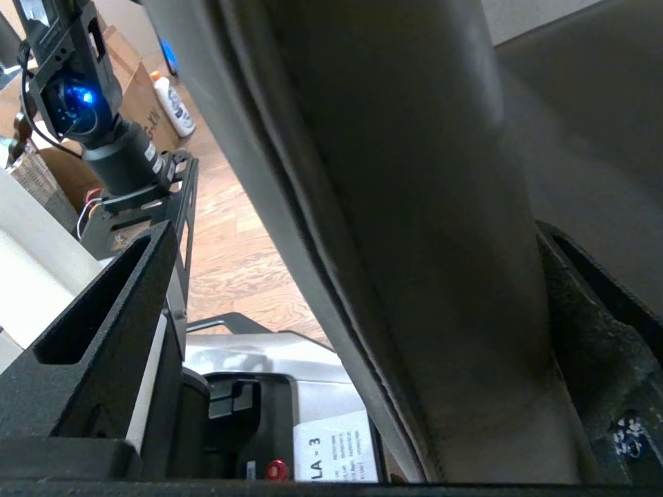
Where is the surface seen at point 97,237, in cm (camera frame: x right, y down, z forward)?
(-29.2, -1.3, 54.0)

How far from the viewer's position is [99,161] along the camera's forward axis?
552mm

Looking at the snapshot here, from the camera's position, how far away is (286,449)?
55.2 centimetres

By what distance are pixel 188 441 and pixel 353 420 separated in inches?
7.80

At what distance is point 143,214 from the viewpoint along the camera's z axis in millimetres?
577

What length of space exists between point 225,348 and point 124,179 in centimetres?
29.0

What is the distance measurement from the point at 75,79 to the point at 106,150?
0.09 m

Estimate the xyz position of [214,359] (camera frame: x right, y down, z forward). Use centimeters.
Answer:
(-17.9, 17.0, 67.0)

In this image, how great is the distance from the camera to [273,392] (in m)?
0.61

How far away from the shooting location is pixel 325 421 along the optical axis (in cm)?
55.7

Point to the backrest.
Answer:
(423, 206)

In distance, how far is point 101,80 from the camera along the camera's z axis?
0.51 meters

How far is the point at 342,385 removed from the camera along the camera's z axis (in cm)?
60.7

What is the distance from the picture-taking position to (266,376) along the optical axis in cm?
62.9

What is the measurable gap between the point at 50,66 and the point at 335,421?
1.739ft
